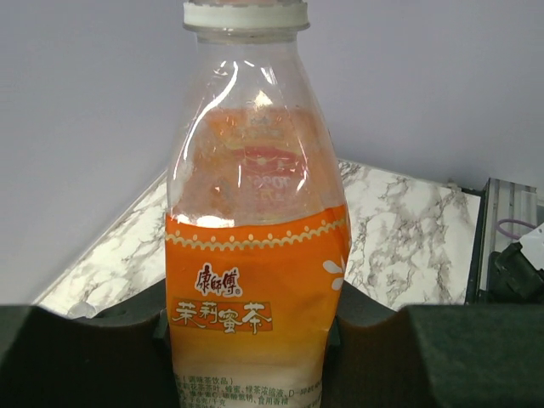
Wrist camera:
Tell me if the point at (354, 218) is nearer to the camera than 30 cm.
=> No.
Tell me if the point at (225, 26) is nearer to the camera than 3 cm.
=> No.
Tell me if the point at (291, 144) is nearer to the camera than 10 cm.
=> Yes.
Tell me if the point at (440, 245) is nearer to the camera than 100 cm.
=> Yes.
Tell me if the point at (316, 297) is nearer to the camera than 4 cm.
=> No.
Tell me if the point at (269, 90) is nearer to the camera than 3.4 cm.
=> No.
